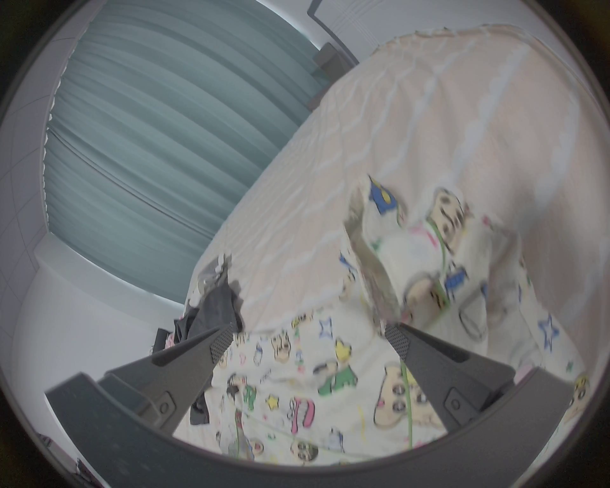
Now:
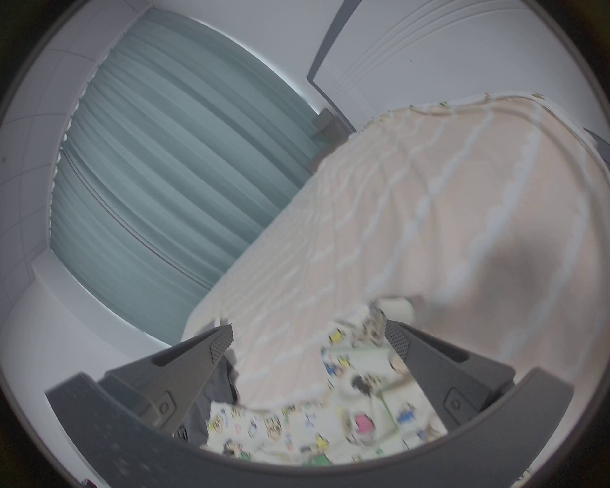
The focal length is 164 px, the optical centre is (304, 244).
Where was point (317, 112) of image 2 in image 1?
[319, 48]
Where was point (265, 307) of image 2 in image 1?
[269, 230]
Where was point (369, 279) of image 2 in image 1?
[382, 165]
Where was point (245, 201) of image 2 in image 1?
[244, 144]
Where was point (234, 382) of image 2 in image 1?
[238, 310]
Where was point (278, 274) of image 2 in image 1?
[281, 198]
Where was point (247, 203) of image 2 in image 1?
[246, 146]
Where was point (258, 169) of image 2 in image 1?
[256, 109]
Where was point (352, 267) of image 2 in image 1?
[362, 161]
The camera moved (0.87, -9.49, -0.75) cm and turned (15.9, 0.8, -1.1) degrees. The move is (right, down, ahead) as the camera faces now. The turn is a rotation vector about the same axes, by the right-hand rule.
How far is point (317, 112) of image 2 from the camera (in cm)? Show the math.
In image 1: (319, 48)
Lens distortion: too large to triangulate
Estimated depth ≈ 100.0 cm
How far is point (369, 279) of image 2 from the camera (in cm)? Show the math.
In image 1: (382, 165)
Lens distortion: too large to triangulate
Estimated depth ≈ 22.1 cm
